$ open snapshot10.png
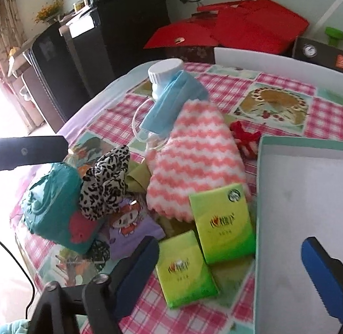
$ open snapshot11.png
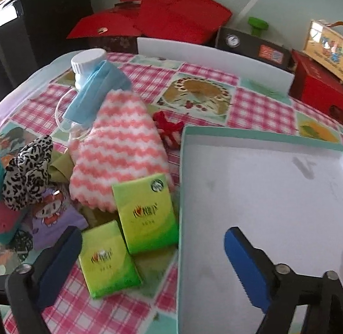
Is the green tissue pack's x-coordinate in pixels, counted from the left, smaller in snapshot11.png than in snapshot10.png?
Yes.

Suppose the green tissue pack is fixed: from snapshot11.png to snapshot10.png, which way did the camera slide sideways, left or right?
Left.

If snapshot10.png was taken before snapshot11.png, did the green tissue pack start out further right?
Yes.

